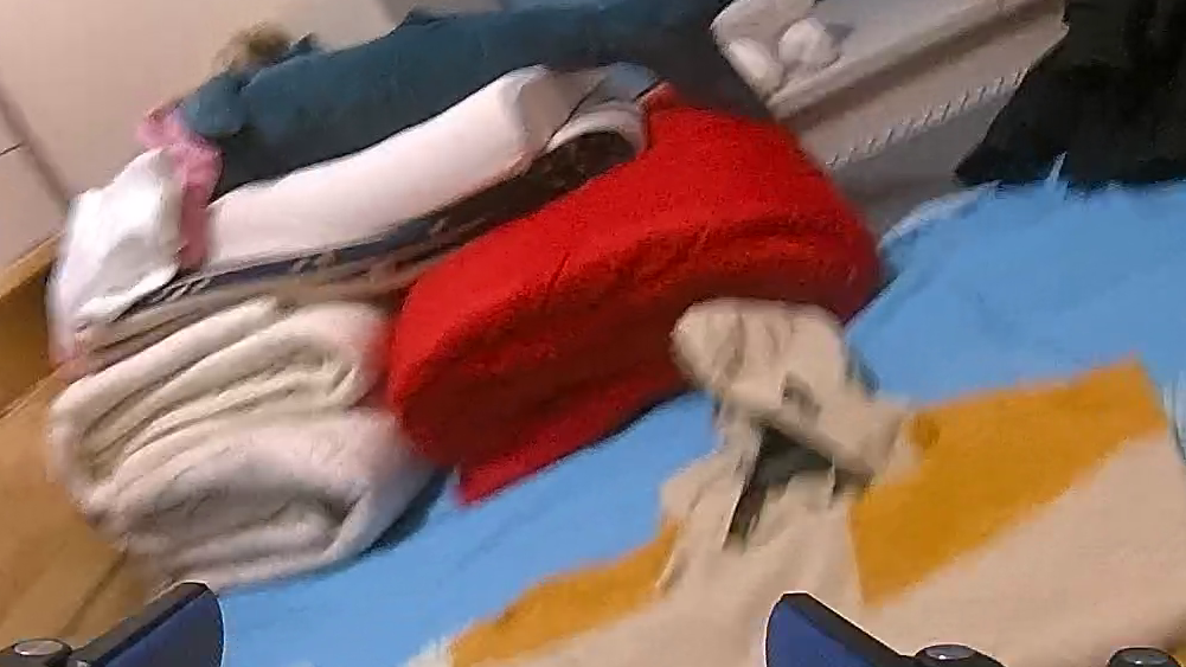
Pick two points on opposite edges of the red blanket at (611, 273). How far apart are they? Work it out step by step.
Actual size: about 55.5 cm
Edge pixels: (389, 384), (820, 170)
Size in pixels = sqrt((820 - 389)^2 + (384 - 170)^2) = 481 px
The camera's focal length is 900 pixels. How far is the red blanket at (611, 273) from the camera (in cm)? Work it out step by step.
Distance from the camera = focal length * actual size / size in pixels = 900 * 55.5 / 481 = 103.8 cm
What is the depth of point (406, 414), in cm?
106.0
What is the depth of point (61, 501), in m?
1.359
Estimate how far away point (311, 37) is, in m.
1.445
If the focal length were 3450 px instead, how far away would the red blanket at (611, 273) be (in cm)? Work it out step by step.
Distance from the camera = focal length * actual size / size in pixels = 3450 * 55.5 / 481 = 398.1 cm
